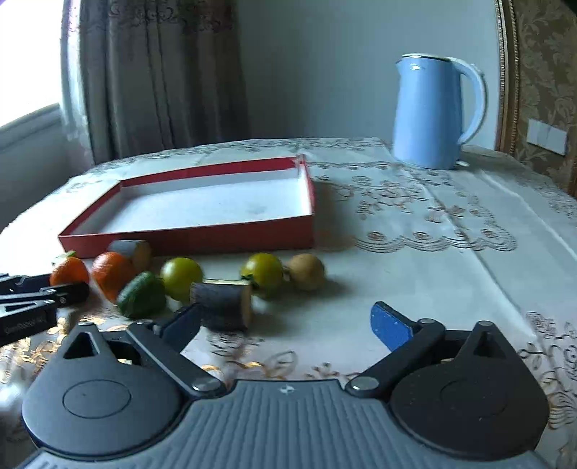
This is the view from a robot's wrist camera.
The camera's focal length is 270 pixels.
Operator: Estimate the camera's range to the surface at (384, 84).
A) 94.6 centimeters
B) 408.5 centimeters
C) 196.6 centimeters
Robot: A
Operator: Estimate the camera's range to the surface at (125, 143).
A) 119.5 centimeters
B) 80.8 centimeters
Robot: B
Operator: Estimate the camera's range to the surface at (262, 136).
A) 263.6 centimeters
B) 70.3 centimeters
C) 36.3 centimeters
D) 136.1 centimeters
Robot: D
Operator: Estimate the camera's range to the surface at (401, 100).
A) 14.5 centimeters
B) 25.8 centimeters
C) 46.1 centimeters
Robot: C
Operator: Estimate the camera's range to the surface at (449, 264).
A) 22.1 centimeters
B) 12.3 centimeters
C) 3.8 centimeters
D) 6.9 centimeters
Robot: A
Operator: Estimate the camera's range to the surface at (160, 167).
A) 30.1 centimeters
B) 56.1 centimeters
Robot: B
